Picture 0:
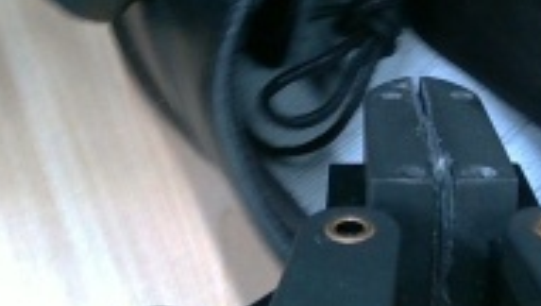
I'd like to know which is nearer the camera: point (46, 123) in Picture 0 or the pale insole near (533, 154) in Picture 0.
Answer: The pale insole near (533, 154) in Picture 0.
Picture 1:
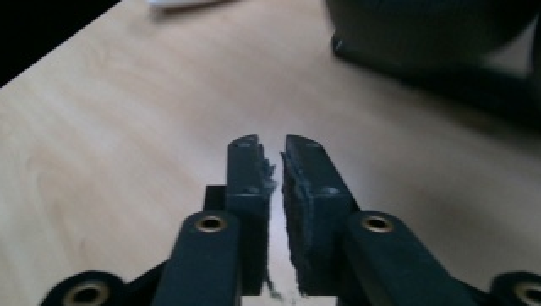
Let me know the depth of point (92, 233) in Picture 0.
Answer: 209 mm.
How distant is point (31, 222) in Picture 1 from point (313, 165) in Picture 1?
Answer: 262 mm.
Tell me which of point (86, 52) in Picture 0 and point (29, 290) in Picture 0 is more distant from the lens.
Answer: Point (86, 52) in Picture 0.
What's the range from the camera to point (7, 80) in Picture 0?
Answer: 250 mm.
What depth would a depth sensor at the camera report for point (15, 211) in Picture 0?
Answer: 222 mm.
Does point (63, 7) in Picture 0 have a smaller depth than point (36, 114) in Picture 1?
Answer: Yes.
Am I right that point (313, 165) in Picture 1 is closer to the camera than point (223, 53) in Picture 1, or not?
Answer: Yes.
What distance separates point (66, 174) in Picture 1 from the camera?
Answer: 284 mm.
